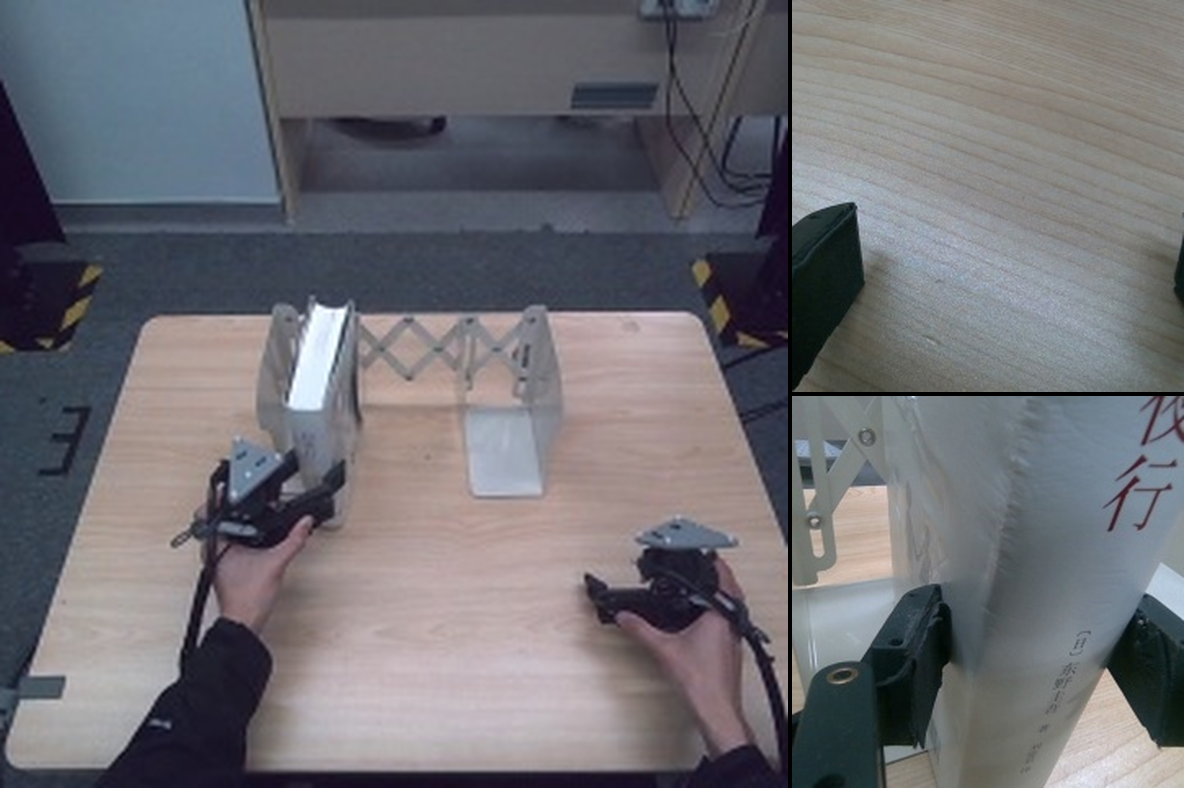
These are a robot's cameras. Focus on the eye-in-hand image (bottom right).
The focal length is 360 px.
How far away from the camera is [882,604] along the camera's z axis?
0.24m

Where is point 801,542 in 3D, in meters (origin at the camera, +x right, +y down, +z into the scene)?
(-0.114, -0.030, 0.215)

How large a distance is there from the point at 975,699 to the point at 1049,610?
0.03 meters

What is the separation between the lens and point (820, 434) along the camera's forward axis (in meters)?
0.19

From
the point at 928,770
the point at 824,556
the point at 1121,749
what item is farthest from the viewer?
the point at 824,556

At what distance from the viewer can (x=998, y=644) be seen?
7.2 centimetres

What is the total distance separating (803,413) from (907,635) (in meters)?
0.17

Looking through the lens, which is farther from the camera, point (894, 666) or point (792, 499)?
point (792, 499)

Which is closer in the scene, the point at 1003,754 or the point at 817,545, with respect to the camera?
the point at 1003,754

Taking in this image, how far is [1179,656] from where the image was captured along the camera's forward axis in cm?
6.9

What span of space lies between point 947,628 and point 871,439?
159 mm

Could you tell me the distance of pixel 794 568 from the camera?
8.69 inches

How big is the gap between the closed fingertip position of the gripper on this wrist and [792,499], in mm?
156

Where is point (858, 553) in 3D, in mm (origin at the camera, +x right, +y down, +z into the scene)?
(-104, -31, 283)

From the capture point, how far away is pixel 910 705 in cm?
7.0

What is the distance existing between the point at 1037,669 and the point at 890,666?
31mm

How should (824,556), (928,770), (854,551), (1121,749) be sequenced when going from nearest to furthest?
(928,770)
(1121,749)
(824,556)
(854,551)

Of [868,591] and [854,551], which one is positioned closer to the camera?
[868,591]

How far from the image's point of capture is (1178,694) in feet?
0.23

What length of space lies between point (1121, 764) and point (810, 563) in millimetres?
215

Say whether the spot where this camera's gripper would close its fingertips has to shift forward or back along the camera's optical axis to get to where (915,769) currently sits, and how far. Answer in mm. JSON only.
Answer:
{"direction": "forward", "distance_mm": 47}

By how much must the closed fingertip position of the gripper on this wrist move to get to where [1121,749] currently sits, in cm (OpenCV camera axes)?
(6.0, 7.4, 6.9)

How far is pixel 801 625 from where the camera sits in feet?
0.70

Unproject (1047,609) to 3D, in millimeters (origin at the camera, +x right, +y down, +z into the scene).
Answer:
(11, 3, 66)

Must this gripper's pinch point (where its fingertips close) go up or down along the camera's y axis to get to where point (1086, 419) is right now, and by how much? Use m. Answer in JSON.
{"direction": "up", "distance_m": 0.031}

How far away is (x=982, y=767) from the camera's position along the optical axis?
9.8 centimetres
